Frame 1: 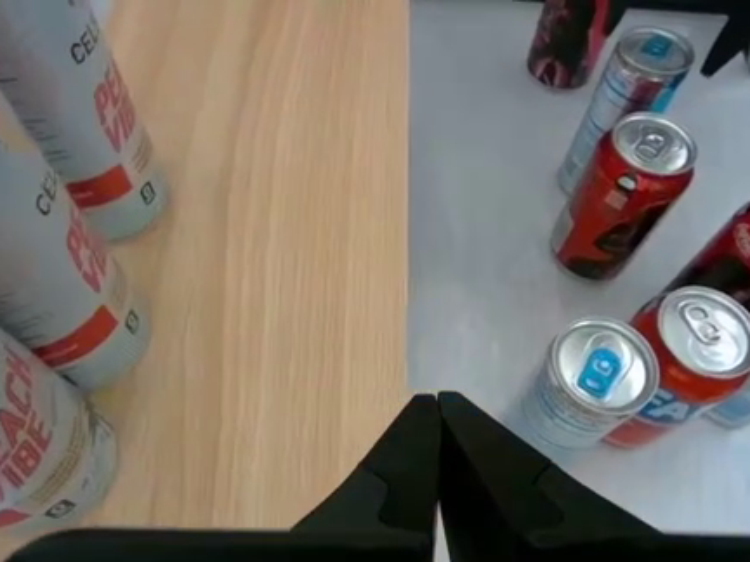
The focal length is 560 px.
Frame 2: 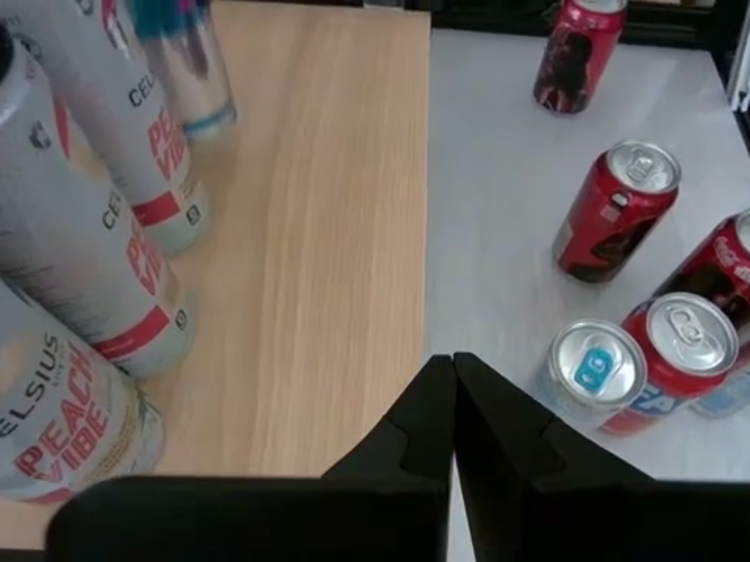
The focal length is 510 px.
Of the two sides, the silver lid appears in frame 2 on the right.
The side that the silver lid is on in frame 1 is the right.
